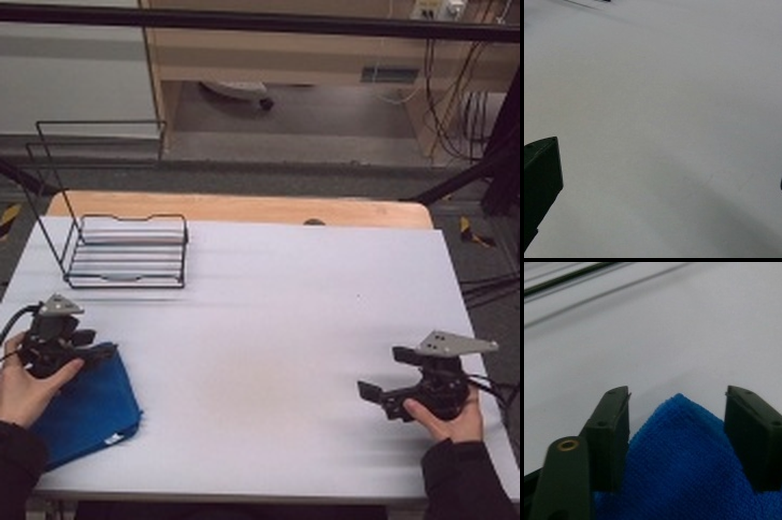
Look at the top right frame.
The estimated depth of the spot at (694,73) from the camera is 22.2 centimetres.
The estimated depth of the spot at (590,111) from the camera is 21.7 centimetres.
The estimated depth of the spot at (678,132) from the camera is 18.2 centimetres.
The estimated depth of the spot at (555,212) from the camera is 15.9 centimetres.
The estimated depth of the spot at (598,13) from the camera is 34.9 centimetres.
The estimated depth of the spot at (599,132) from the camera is 19.8 centimetres.
